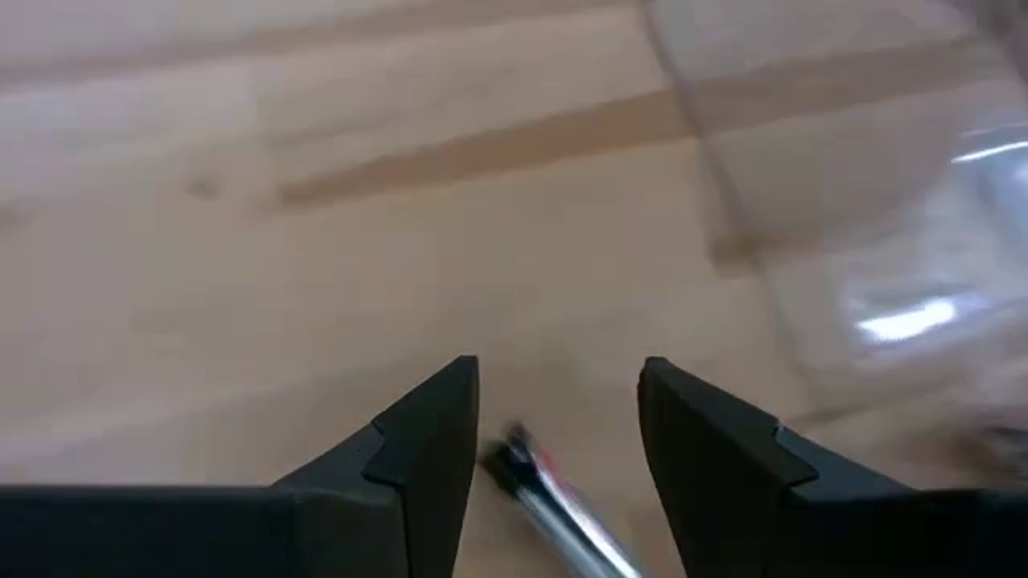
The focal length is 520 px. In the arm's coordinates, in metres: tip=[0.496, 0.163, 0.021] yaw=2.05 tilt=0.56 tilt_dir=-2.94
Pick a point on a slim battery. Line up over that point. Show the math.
Slim battery: pixel (546, 492)
Where the gripper would land: (538, 386)
Error right in the image ≈ 0.002 m
Error up in the image ≈ -0.026 m
Image right, in the arm's axes = (cos(yaw), sin(yaw)) = (cos(2.05), sin(2.05)) = (-0.461, 0.887)
Image up, in the arm's axes = (-sin(yaw), cos(yaw)) = (-0.887, -0.461)
Move = error right × image right + error up × image up = 0.002 × (-0.461, 0.887) + (-0.026) × (-0.887, -0.461) = (0.022, 0.014) m
New position = tip + move = (0.496, 0.163) + (0.022, 0.014) = (0.518, 0.177) m
Length of the move = √(0.022² + 0.014²) = 0.026 m
Lined up before moving (within 0.02 m)? 0.026 ≥ 0.02, so no
